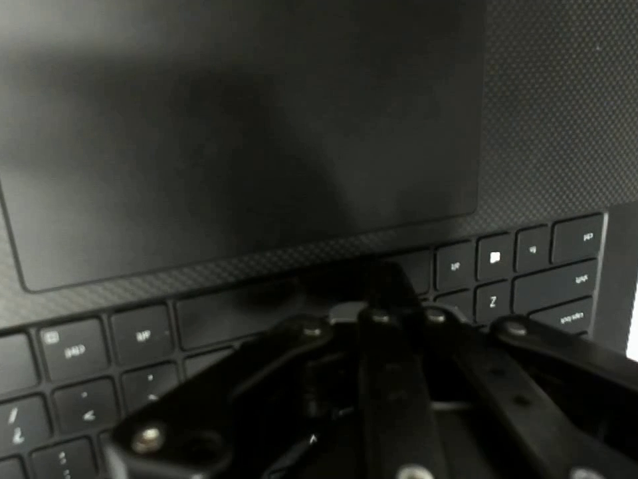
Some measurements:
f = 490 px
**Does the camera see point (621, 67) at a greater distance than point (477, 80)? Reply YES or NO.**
YES

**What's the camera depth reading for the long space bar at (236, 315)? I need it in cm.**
15.4 cm

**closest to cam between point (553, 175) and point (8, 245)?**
Point (8, 245)

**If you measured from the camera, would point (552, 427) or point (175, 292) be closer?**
Point (552, 427)

